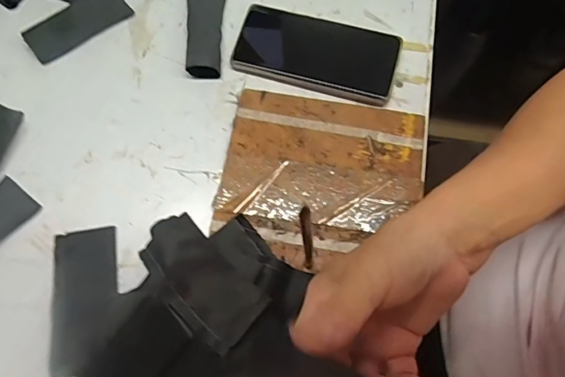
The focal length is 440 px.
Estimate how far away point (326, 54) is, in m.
0.433
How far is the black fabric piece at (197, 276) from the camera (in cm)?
35.1
